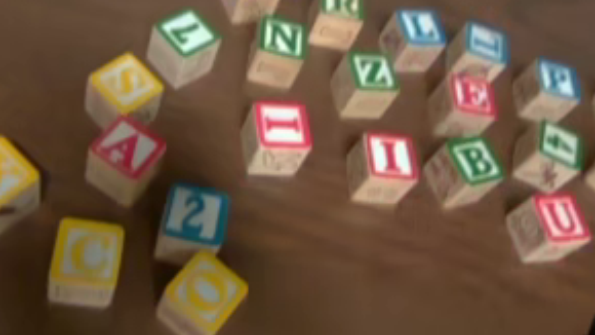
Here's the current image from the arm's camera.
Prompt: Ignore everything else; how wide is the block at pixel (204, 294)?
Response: The real-world width of the block at pixel (204, 294) is close to 4 cm.

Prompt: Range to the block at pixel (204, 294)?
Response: The block at pixel (204, 294) lies at roughly 31 cm from the camera.

